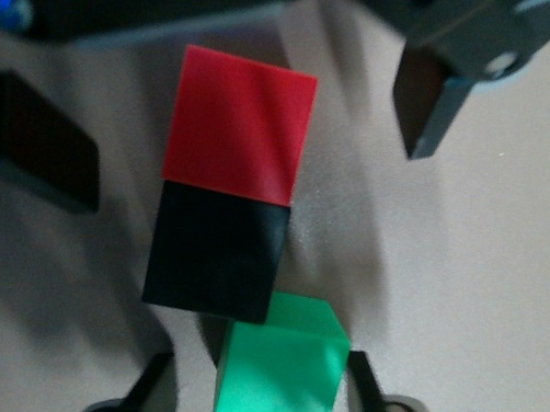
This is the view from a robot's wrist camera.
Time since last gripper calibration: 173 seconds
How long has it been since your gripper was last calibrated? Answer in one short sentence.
It has been 173 seconds since my gripper was last calibrated.

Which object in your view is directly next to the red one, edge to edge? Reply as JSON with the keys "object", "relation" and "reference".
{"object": "black block", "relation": "next to", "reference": "red block"}

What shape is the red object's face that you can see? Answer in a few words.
Roughly square

I want to know how far the red cube @ 240,126 is from the camera. Give it in inches. Leave out the unit.
4.6

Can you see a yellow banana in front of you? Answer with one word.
No

